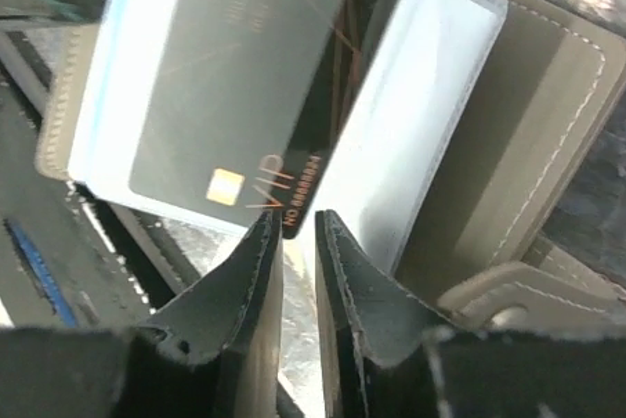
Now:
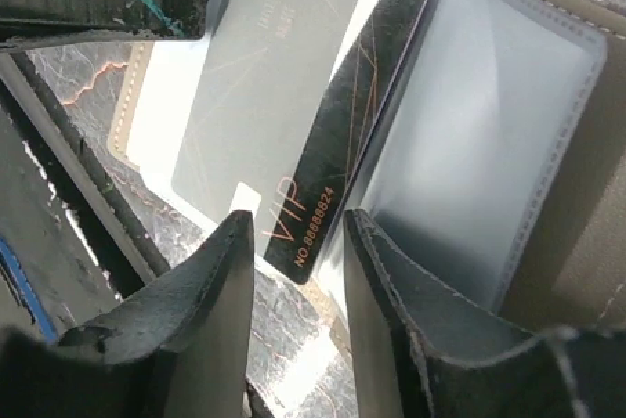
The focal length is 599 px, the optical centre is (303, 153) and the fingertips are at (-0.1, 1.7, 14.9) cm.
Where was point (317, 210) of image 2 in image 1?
[304, 176]
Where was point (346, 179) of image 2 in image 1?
[329, 148]
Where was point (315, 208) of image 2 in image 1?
[302, 175]
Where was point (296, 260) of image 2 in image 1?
[286, 220]
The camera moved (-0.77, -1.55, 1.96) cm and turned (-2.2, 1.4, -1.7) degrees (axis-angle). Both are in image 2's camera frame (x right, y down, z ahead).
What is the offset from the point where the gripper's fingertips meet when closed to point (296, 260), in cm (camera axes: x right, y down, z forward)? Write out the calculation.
In image 1: (286, 220)
Lens distortion: small
Without the rotation = (286, 220) rotated by (2.2, -1.4, 1.7) degrees = (270, 196)
Disparity in y = 196 - 260 = -64 px
Pixels from centre = 196 - 153 = 43 px
Depth = (focal length · move down - pixels from centre · move ahead) / disparity = (599 · (-1.55) - 43 · 1.96) / (-64) = (-928.45 - 84.28) / (-64) = -1012.73 / (-64) = 15.8 cm
Right of the camera = (x - centre x) · depth / focal length = (296 - 303) · 15.8 / 599 = -0.2 cm
Down from the camera = (y - centre y) · depth / focal length = (260 - 153) · 15.8 / 599 = 2.8 cm
Offset = (right, down, depth) - fingertips = (-0.2, 2.8, 15.8) - (-0.1, 1.7, 14.9) = (-0.1, 1.1, 0.9) cm
Between the fingers? maybe
